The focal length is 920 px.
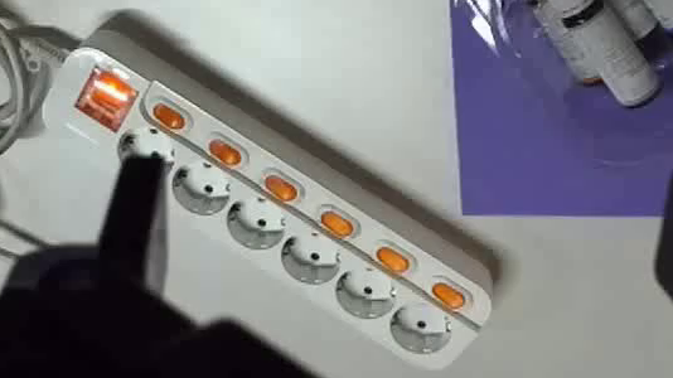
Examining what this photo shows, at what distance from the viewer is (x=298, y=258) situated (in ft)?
2.039

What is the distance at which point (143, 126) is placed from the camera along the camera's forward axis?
0.579 m

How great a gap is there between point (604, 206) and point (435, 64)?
136mm

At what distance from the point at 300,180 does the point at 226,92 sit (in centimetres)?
7.8

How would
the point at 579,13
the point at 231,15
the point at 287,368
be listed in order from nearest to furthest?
1. the point at 287,368
2. the point at 579,13
3. the point at 231,15

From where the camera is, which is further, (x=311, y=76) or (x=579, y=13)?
(x=311, y=76)

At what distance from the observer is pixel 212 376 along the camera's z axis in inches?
3.61

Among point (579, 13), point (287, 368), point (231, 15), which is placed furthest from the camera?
point (231, 15)

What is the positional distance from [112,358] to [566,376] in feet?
1.967

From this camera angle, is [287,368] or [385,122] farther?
[385,122]

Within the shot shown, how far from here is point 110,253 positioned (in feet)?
0.414

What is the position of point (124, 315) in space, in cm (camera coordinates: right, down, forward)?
(-2.5, 1.5, 10.8)

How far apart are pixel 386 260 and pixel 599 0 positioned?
0.675ft

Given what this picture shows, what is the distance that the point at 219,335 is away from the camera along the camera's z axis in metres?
0.098

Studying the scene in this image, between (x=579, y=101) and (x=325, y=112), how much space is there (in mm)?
155

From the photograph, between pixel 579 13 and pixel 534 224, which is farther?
pixel 534 224

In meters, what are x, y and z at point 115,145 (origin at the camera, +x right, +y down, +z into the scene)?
(-0.143, -0.028, 0.588)

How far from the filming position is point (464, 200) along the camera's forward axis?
23.98 inches

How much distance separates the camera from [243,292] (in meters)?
0.675

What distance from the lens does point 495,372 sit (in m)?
0.671

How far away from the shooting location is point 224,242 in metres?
0.608

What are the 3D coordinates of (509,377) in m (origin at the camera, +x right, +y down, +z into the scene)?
(0.118, 0.129, 0.672)

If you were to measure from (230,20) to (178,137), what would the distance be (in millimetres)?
82
